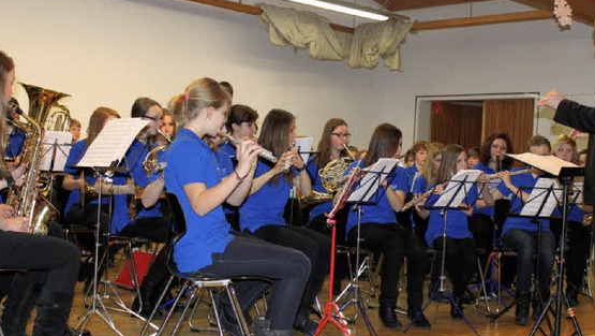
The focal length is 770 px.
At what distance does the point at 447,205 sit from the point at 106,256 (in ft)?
7.82

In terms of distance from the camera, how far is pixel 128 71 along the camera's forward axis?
1000 cm

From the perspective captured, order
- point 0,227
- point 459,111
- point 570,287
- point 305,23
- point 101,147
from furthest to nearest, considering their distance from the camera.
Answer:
point 459,111 > point 305,23 > point 570,287 > point 101,147 > point 0,227

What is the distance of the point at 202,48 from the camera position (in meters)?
10.7

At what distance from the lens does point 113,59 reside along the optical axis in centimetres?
985

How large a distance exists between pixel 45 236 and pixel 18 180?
0.68m

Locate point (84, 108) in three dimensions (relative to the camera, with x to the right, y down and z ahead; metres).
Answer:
(-2.63, -0.73, 9.57)

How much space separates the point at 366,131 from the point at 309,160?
7171 millimetres

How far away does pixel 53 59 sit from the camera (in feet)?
30.4

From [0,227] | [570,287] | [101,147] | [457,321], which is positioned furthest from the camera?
[570,287]

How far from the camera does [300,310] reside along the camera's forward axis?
498 cm

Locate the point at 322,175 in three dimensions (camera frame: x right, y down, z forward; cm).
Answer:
(18, 6, 569)

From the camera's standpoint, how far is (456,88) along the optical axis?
40.0 feet

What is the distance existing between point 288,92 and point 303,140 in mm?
6654

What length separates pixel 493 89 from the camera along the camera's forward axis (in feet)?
38.4

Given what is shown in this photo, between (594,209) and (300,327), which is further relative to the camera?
(300,327)

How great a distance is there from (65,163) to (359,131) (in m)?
7.75

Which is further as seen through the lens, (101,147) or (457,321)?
(457,321)

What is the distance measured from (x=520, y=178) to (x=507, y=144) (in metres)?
0.41

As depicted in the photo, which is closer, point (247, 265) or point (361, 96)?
point (247, 265)

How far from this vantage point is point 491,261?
6870mm

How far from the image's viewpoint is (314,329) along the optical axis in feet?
16.4

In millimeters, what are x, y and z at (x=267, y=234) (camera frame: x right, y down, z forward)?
(-189, 418, 4872)
